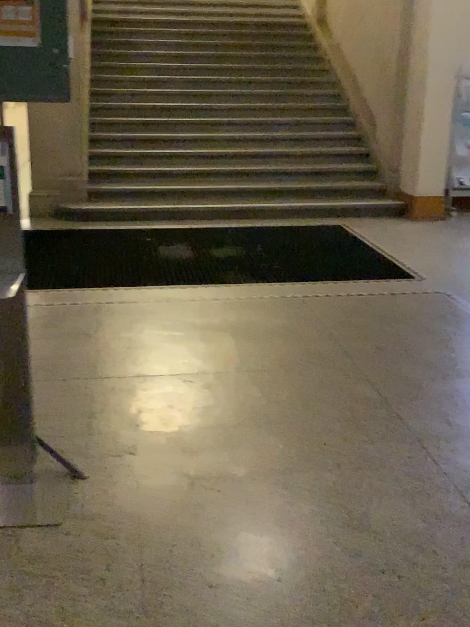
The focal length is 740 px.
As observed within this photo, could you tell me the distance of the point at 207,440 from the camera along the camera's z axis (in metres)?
3.19

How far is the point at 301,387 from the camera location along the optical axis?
12.2 ft

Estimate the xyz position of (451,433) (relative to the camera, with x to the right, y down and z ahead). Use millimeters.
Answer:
(938, 515, 3289)

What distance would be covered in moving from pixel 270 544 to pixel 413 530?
50 cm

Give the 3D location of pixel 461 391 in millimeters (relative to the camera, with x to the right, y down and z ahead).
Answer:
(1111, 377, 3699)

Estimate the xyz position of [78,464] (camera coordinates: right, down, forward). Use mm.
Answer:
(-620, 594, 2960)

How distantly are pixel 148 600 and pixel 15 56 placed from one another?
1.86 metres

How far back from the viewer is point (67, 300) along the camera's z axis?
16.1 feet

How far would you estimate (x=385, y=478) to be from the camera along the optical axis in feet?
9.60

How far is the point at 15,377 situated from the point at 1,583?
762 mm

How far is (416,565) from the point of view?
8.02 ft

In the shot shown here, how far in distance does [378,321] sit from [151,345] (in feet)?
4.72

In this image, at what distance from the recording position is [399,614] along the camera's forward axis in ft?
7.34

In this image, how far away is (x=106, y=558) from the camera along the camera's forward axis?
7.95ft

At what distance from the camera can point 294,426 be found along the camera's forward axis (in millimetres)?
3329

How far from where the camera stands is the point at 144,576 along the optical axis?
7.71 feet
